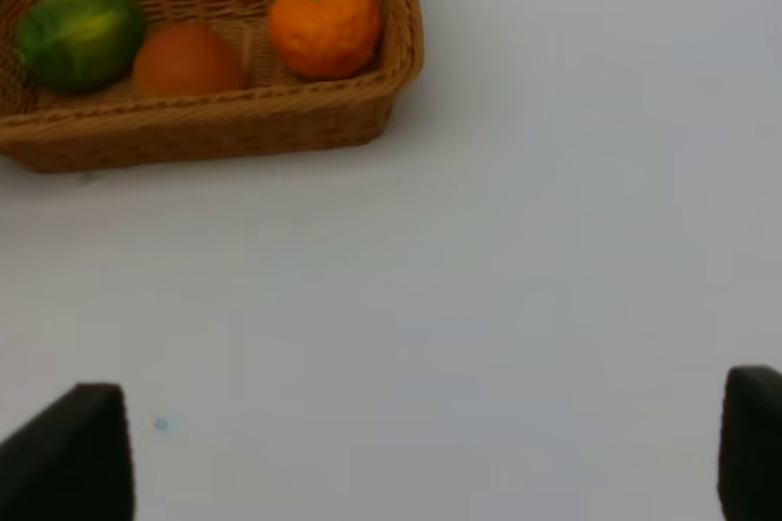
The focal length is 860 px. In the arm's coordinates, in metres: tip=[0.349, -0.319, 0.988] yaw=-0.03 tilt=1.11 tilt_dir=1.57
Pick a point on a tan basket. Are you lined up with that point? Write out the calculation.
Tan basket: at (182, 131)
Where the gripper would land if it went straight down: below the picture
Offset right in the picture ≈ -0.146 m
Offset up in the picture ≈ 0.328 m
Picture right, in the arm's axes = (cos(yaw), sin(yaw)) = (cos(-0.03), sin(-0.03)) = (1.000, -0.030)
Picture up, in the arm's axes = (-sin(yaw), cos(yaw)) = (0.030, 1.000)
Move = offset right * picture right + offset up * picture up = -0.146 * (1.000, -0.030) + 0.328 * (0.030, 1.000) = (-0.136, 0.332) m
Target = tip + move = (0.349, -0.319) + (-0.136, 0.332) = (0.213, 0.013) m
Distance to move = sqrt((-0.136)^2 + 0.332^2) = 0.359 m
Lined up (within 0.02 m)? 0.359 >= 0.02, so no
